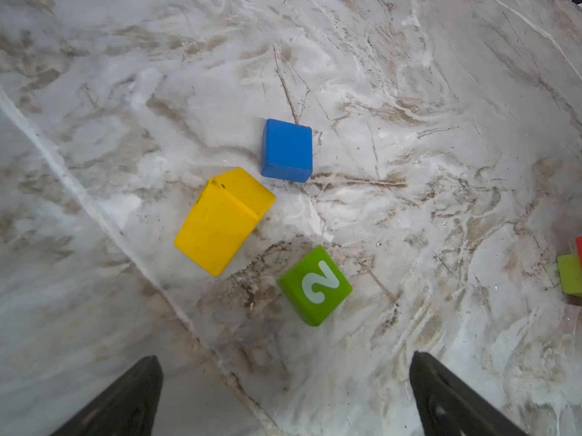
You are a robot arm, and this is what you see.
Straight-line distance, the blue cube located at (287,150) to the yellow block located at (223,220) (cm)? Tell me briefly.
Roughly 5.9cm.
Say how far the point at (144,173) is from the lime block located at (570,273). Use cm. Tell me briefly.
About 33.0cm apart.
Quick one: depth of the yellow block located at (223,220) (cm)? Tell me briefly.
Its depth is about 12.4cm.
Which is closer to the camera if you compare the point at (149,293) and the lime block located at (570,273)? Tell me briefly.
The point at (149,293) is nearer the lens.
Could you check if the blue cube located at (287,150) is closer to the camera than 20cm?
yes
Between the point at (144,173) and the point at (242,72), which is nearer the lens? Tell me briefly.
That would be the point at (144,173).
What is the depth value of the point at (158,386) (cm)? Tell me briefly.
9.0cm or so.
